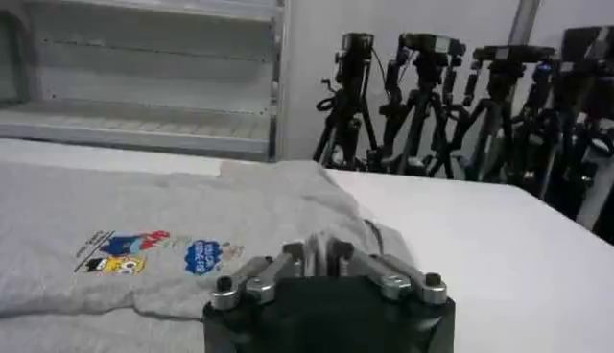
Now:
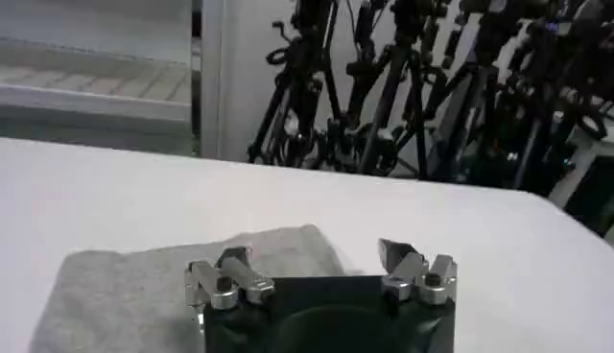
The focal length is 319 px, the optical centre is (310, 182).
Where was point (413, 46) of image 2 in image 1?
[434, 90]
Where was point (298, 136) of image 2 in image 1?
[344, 163]
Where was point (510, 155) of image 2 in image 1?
[527, 174]
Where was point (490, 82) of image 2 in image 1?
[505, 115]
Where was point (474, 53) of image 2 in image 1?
[488, 91]
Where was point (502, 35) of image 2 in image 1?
[509, 76]
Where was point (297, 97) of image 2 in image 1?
[342, 133]
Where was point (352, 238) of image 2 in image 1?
[377, 200]
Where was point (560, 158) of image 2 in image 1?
[579, 176]
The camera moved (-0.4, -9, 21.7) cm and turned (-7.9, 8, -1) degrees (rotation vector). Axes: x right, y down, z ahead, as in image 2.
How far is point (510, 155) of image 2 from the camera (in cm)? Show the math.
Same point in image 1: (527, 174)
Lens distortion: small
Corrected for the turn = (527, 174) rotated by (7.9, -8, 1) degrees = (470, 135)
Disparity in x = 470 − 510 = -40 px
Pixels from centre = 470 − 310 = 160 px
Depth = (focal length × move right − pixels from centre × move ahead) ÷ disparity = (319 × (-0.4) − 160 × 21.7) ÷ (-40) = (-127.6 − 3472) ÷ (-40) = -3599.6 ÷ (-40) = 90.0 cm
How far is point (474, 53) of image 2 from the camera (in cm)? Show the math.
Same point in image 1: (488, 91)
Lens distortion: small
Corrected for the turn = (488, 91) rotated by (7.9, -8, 1) degrees = (442, 52)
Disparity in x = 442 − 474 = -32 px
Pixels from centre = 442 − 310 = 132 px
Depth = (focal length × move right − pixels from centre × move ahead) ÷ disparity = (319 × (-0.4) − 132 × 21.7) ÷ (-32) = (-127.6 − 2864.4) ÷ (-32) = -2992 ÷ (-32) = 93.5 cm
